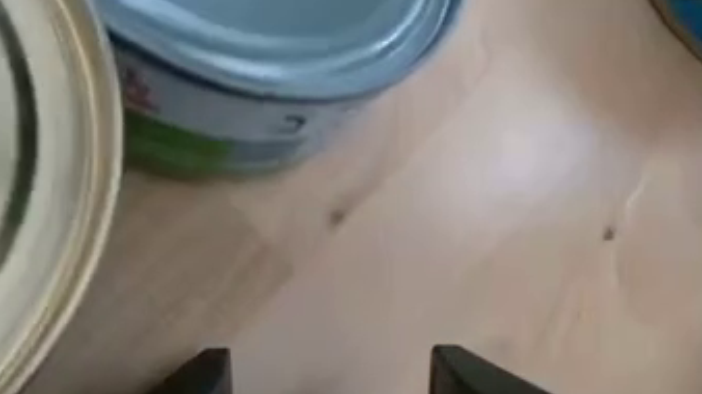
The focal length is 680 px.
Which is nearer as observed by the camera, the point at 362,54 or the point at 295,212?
the point at 362,54

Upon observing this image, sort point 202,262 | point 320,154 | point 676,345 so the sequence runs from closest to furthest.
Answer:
point 202,262, point 320,154, point 676,345

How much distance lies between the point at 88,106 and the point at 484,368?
0.209ft

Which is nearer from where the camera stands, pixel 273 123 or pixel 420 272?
pixel 273 123

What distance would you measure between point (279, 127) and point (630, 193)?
0.113m

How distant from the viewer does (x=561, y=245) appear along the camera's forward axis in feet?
0.535

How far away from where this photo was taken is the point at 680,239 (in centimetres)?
18.7

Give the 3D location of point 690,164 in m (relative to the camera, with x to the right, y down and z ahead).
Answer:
(0.092, -0.008, 0.202)

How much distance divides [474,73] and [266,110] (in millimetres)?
85

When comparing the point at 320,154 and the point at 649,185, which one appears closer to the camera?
the point at 320,154

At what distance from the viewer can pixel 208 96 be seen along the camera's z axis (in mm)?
94

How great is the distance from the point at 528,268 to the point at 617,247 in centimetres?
3.1

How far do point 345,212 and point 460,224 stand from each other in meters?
0.028

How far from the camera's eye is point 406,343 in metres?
0.131

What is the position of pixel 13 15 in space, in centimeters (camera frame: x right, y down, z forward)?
(-3.8, -2.0, 7.3)

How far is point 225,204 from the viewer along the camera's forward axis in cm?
12.2

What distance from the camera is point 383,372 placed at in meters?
0.126

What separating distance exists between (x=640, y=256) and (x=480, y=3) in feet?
0.244

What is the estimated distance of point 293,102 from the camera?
0.096 meters

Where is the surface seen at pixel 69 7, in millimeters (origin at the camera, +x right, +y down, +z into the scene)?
(-32, -22, 76)

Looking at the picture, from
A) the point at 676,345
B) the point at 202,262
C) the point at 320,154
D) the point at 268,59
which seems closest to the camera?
the point at 268,59

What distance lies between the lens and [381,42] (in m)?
0.106

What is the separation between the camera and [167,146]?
10.7cm
